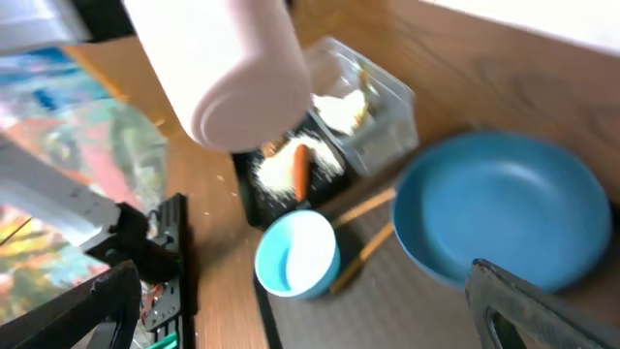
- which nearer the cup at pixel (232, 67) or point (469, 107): the cup at pixel (232, 67)
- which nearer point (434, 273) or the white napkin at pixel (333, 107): point (434, 273)
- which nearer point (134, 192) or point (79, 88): point (79, 88)
